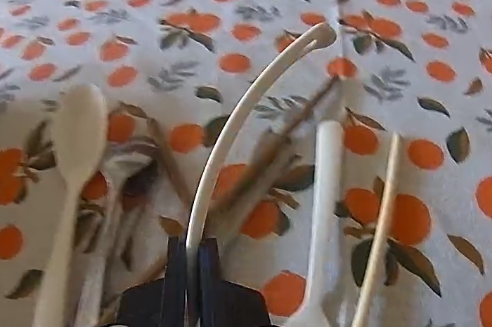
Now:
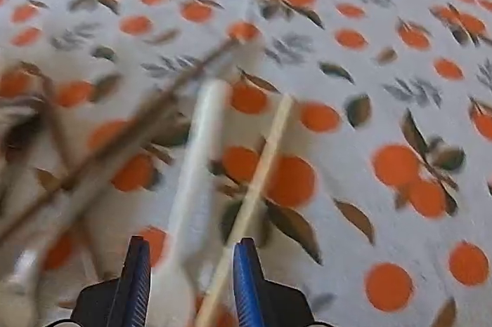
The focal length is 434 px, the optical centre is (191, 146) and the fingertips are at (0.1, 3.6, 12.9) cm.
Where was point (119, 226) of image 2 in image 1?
[254, 273]
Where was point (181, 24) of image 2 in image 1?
[280, 61]
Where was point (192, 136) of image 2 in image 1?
[316, 180]
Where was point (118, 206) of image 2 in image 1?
[251, 254]
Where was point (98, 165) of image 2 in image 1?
[225, 212]
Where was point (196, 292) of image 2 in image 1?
out of view
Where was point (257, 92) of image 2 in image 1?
[366, 131]
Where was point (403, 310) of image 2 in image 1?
out of view
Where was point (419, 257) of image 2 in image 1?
out of view
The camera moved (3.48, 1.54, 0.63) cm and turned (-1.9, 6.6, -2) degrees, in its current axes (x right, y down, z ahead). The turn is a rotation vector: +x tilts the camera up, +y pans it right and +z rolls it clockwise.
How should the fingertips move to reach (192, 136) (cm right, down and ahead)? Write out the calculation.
In image 1: (316, 180)
Lens distortion: small
With the camera's turn undone = (316, 180) rotated by (1.9, -6.6, 2) degrees = (262, 168)
Parallax in x = 262 - 192 = 70 px
Pixels from centre = 262 - 191 = 71 px
Depth = (focal length · move right - pixels from centre · move ahead) / parallax = (434 · 3.48 - 71 · 0.63) / 70 = (1510.32 - 44.73) / 70 = 1465.59 / 70 = 20.9 cm
Right of the camera = (x - centre x) · depth / focal length = (192 - 191) · 20.9 / 434 = 0.0 cm
Down from the camera = (y - centre y) · depth / focal length = (136 - 146) · 20.9 / 434 = -0.5 cm
Offset = (right, down, depth) - fingertips = (0.0, -0.5, 20.9) - (0.1, 3.6, 12.9) = (-0.1, -4.1, 8.0) cm
Between the fingers? no
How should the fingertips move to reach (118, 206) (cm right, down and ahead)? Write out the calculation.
In image 1: (251, 254)
Lens distortion: small
With the camera's turn undone = (251, 254) rotated by (1.9, -6.6, 2) degrees = (197, 239)
Parallax in x = 197 - 118 = 79 px
Pixels from centre = 197 - 191 = 6 px
Depth = (focal length · move right - pixels from centre · move ahead) / parallax = (434 · 3.48 - 6 · 0.63) / 79 = (1510.32 - 3.78) / 79 = 1506.54 / 79 = 19.1 cm
Right of the camera = (x - centre x) · depth / focal length = (118 - 191) · 19.1 / 434 = -3.2 cm
Down from the camera = (y - centre y) · depth / focal length = (206 - 146) · 19.1 / 434 = 2.6 cm
Offset = (right, down, depth) - fingertips = (-3.2, 2.6, 19.1) - (0.1, 3.6, 12.9) = (-3.3, -1.0, 6.2) cm
Between the fingers? no
